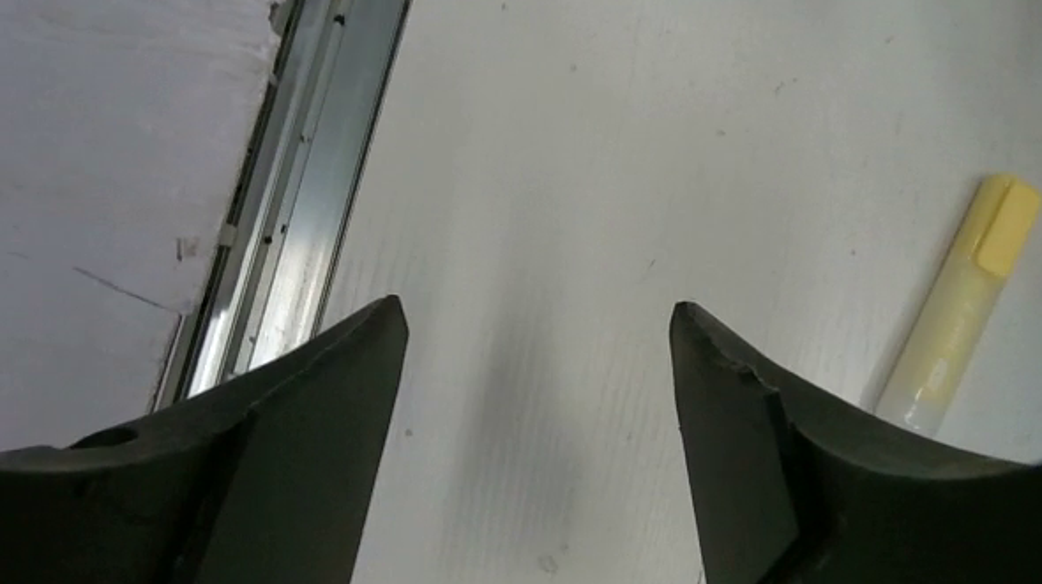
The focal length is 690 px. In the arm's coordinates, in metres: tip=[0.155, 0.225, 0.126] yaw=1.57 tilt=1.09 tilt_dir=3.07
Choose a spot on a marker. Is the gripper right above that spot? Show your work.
Marker: at (963, 304)
Where the gripper would land: (507, 344)
Offset right in the image ≈ 0.175 m
Offset up in the image ≈ 0.017 m
Image right, in the arm's axes = (cos(yaw), sin(yaw)) = (cos(1.57), sin(1.57)) = (0.001, 1.000)
Image up, in the arm's axes = (-sin(yaw), cos(yaw)) = (-1.000, 0.001)
Move = offset right · image right + offset up · image up = 0.175 · (0.001, 1.000) + 0.017 · (-1.000, 0.001) = (-0.017, 0.175) m
Target = tip + move = (0.155, 0.225) + (-0.017, 0.175) = (0.138, 0.400) m
Distance to move = √((-0.017)² + 0.175²) = 0.176 m
Lined up (within 0.02 m)? 0.176 ≥ 0.02, so no
